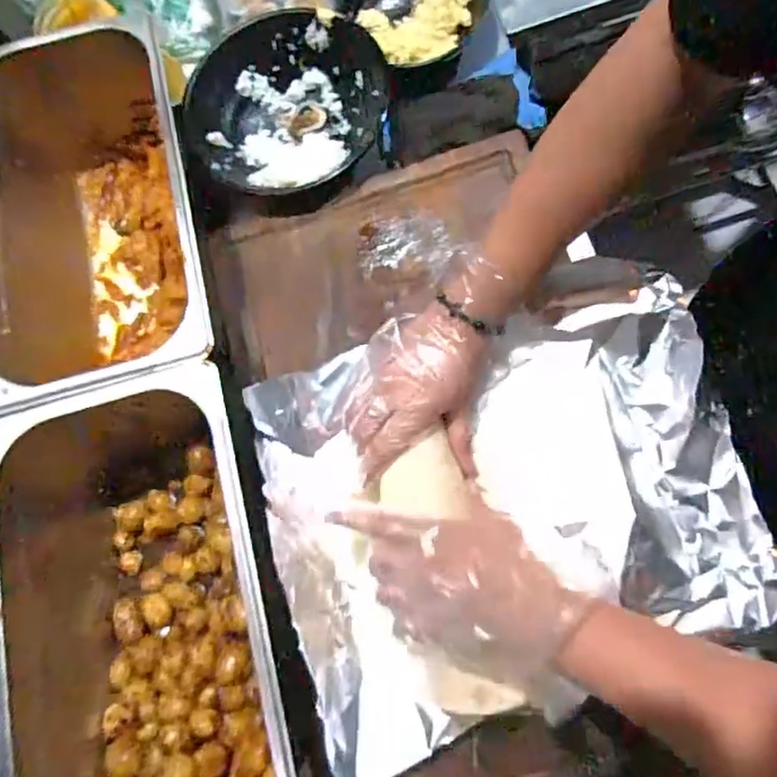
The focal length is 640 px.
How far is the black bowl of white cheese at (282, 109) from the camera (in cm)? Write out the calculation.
Edge pixels: (183, 103), (390, 103)
Real size ≈ 20.1 cm
Size in the image = 390 − 183 = 207 px
Depth = focal length × real size ÷ size in the image = 640 × 20.1 ÷ 207 = 62.1 cm
